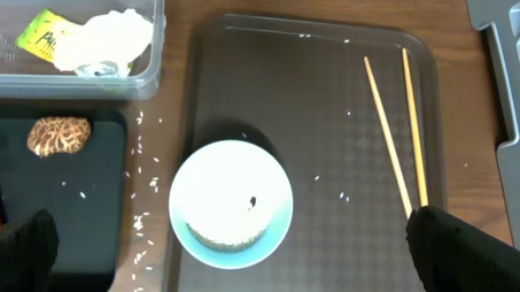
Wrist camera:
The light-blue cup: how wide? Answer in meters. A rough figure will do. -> 0.12m
